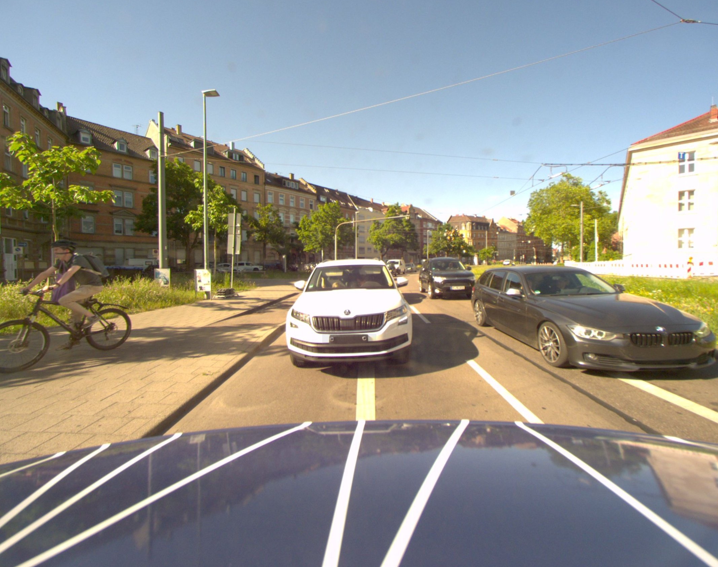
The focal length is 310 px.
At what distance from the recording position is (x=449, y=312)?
9835mm

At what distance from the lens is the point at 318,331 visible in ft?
13.8

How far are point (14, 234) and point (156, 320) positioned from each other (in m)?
29.4

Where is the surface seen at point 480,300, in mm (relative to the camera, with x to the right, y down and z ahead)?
(2774, 368, 6969)

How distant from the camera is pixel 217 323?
8718 mm

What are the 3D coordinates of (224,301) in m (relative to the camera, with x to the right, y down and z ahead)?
(-5.72, 0.74, 13.18)

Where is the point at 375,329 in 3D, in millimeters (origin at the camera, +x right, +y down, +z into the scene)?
(210, 589, 4022)

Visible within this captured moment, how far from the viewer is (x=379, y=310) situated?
14.5 ft

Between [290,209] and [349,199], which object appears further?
[349,199]

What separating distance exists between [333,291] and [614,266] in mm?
27862

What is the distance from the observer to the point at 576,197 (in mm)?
51743

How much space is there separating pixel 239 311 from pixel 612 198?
6688 centimetres

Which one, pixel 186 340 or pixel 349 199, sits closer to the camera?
pixel 186 340

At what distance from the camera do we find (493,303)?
624 cm

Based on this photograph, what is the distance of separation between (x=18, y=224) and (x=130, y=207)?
14.5 meters

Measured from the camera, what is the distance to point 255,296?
15355mm

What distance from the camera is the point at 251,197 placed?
53.5 meters

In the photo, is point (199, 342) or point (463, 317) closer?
point (199, 342)

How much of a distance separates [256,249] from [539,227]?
168 ft

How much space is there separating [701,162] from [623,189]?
23.1 metres

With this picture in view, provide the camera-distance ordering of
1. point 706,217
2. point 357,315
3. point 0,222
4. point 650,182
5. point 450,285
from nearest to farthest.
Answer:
point 357,315, point 450,285, point 0,222, point 706,217, point 650,182

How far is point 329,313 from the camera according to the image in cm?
436

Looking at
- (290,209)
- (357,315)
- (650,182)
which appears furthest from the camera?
(290,209)
